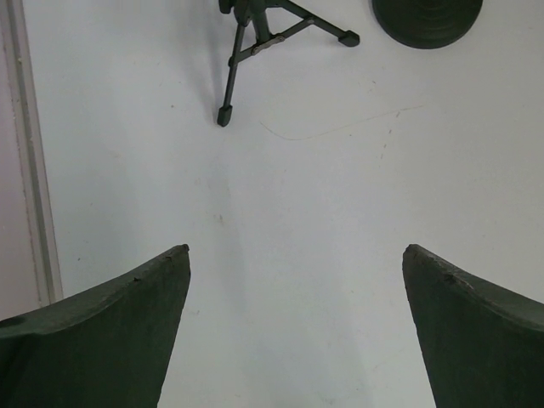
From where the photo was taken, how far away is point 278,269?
14.13 inches

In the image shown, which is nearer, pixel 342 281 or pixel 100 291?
pixel 100 291

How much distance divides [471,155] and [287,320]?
243 mm

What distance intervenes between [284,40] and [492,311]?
1.102 ft

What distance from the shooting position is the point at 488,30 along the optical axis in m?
0.35

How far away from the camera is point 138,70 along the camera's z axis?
1.287ft

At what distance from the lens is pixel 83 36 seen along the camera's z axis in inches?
15.85

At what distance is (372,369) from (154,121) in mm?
328

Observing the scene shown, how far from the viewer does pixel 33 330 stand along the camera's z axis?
0.07 m

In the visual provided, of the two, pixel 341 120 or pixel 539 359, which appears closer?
pixel 539 359

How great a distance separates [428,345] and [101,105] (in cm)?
38.9

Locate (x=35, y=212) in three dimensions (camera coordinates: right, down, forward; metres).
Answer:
(-0.252, 0.009, 0.407)

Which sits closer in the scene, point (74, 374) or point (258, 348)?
point (74, 374)

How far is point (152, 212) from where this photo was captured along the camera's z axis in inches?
14.87

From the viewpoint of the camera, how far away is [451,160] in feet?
1.14

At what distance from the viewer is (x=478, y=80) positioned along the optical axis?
1.155ft

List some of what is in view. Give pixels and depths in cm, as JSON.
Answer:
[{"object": "table", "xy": [447, 170], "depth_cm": 34.8}]

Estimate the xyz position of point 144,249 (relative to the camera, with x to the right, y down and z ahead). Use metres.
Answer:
(-0.127, 0.046, 0.376)
